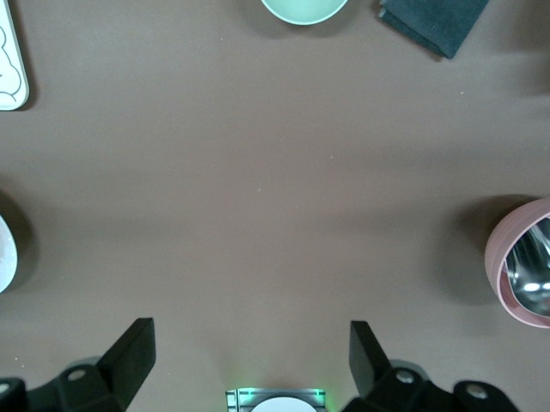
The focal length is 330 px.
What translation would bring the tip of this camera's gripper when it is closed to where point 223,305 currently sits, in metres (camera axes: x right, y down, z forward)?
(-0.083, 0.112, 0.419)

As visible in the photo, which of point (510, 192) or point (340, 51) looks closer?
point (340, 51)

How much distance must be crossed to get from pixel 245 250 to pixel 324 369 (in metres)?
0.293

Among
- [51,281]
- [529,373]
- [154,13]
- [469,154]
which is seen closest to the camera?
[154,13]

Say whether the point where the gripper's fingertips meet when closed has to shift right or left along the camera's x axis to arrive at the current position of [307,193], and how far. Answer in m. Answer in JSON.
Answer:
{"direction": "right", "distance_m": 0.057}

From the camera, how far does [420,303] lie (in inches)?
22.70

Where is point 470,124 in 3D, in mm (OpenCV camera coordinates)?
(276, -119, 470)

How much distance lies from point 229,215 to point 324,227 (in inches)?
5.97

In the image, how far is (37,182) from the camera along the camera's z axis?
1.666 ft

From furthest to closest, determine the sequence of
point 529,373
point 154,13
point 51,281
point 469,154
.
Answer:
point 529,373, point 51,281, point 469,154, point 154,13

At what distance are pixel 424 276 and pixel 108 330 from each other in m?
0.571

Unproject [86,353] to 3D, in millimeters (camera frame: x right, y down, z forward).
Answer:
(-362, 277, 625)

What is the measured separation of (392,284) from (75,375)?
534mm

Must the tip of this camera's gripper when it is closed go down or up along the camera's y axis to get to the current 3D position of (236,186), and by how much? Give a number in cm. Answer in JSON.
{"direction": "up", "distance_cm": 9.1}

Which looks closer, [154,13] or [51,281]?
[154,13]

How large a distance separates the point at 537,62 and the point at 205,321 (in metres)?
0.641

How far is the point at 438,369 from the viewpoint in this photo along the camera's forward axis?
0.629 meters

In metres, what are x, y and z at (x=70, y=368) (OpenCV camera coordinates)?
(-0.067, 0.052, 0.106)

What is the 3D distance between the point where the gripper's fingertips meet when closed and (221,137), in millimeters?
363

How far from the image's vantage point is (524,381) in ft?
2.088

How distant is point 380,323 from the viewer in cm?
59.2

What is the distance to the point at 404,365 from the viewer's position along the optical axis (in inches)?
24.49

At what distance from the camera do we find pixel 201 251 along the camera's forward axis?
54.5 cm

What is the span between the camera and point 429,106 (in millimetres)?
463

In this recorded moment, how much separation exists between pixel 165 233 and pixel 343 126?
0.322m

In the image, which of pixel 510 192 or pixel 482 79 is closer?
pixel 482 79

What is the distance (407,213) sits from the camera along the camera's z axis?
20.41 inches
